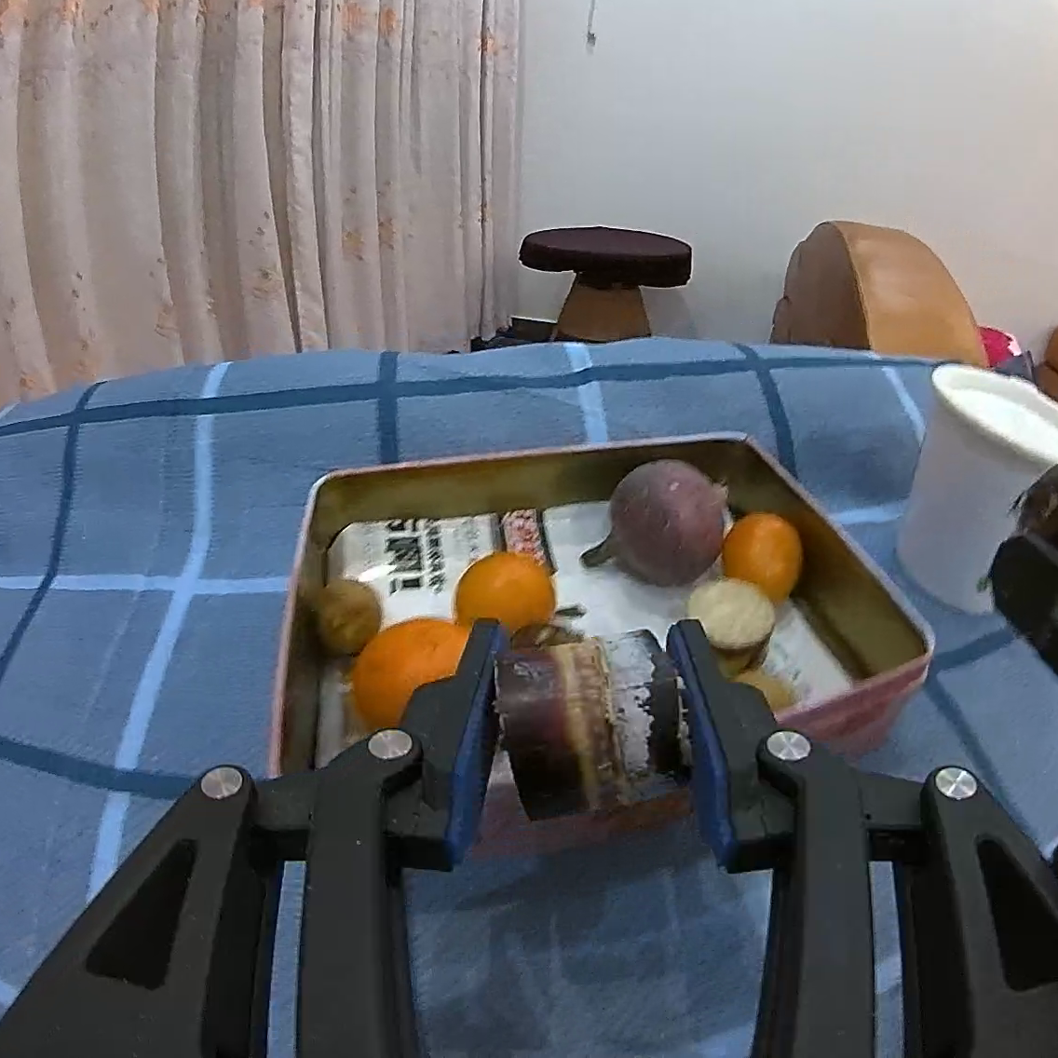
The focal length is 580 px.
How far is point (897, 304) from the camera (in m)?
1.008
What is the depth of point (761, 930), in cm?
12.0
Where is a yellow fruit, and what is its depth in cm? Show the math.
Location: (507, 589)
Endpoints: (458, 582), (555, 600)
Span in the image = √((555 − 458)² + (600 − 582)²) = 99 px
Physical span ≈ 3.5 cm
Depth = focal length × physical span / span in the image = 580 × 3.5 / 99 = 20.5 cm
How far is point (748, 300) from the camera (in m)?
2.316
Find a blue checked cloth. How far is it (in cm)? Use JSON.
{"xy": [155, 530], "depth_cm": 23.8}
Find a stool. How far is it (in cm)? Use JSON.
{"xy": [615, 265], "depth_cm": 182.3}
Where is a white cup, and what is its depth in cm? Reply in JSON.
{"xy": [997, 433], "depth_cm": 18.4}
